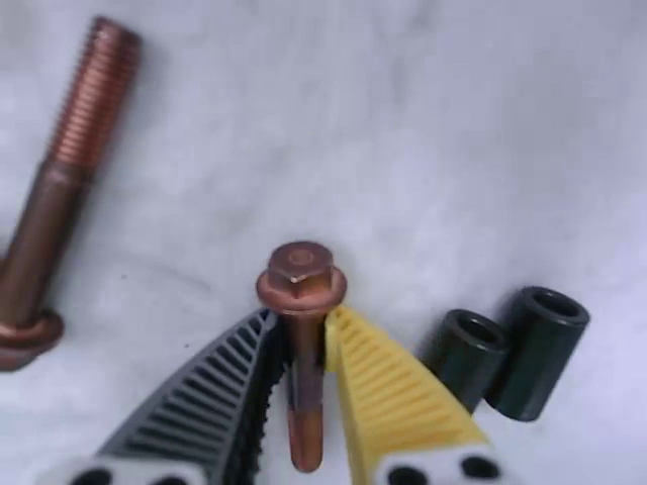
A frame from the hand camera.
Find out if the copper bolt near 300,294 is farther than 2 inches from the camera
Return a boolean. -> True
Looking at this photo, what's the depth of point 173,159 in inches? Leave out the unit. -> 3.9
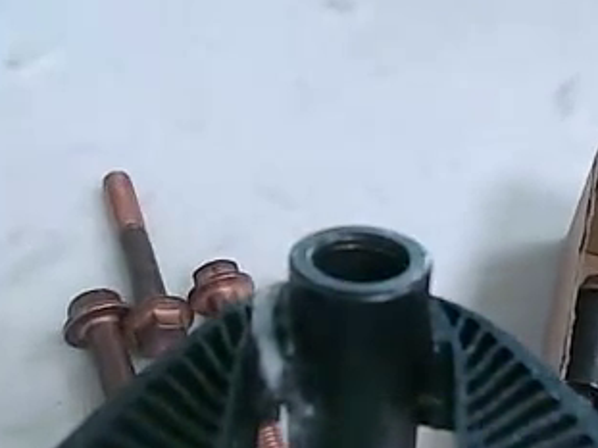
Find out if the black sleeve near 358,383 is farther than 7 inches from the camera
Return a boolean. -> False
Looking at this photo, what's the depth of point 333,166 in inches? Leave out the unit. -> 13.4
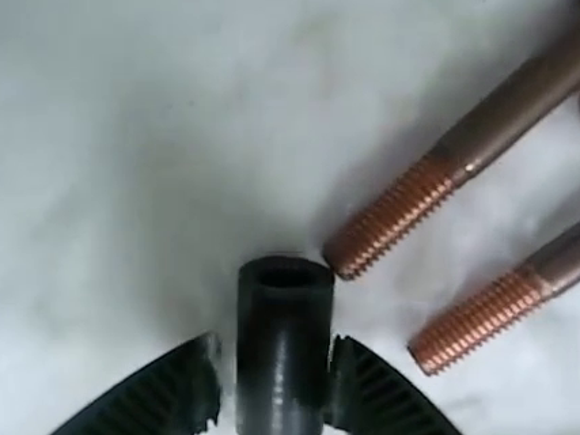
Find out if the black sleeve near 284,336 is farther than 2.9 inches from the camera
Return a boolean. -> True
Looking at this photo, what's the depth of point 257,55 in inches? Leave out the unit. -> 4.3
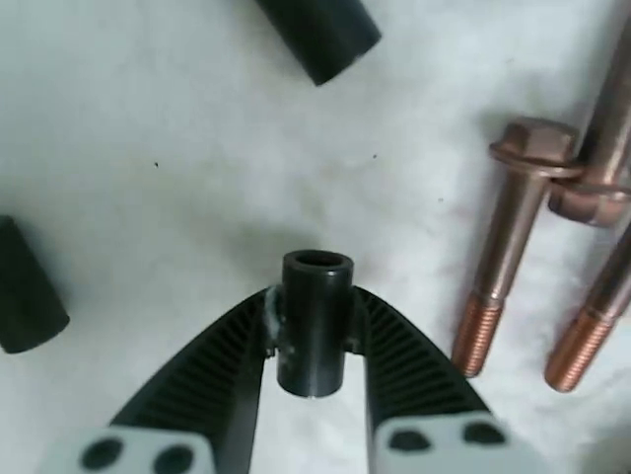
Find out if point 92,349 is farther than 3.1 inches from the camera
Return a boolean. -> True
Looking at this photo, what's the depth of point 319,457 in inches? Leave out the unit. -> 6.0
